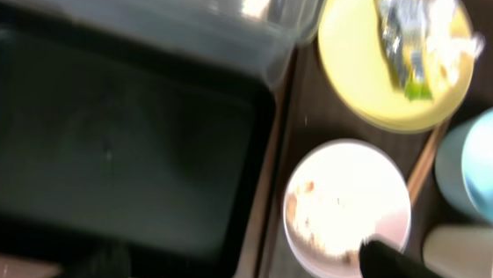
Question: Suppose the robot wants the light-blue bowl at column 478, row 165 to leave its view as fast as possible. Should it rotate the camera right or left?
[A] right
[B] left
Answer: [B] left

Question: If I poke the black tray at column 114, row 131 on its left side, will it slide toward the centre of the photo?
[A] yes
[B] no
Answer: [A] yes

